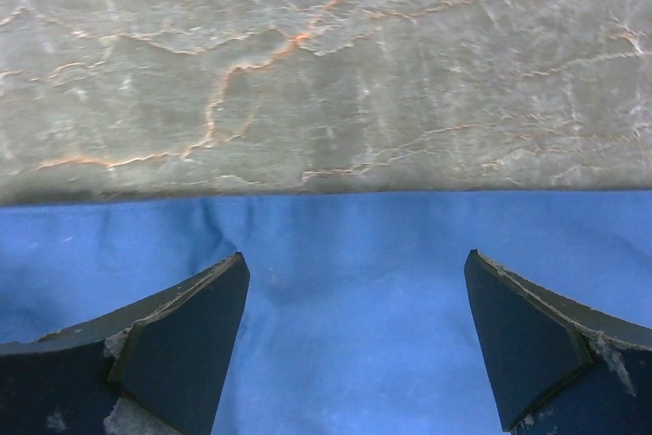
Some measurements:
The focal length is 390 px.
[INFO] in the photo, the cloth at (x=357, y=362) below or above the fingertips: below
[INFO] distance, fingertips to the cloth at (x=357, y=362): 9cm
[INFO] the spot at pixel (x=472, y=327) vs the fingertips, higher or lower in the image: lower
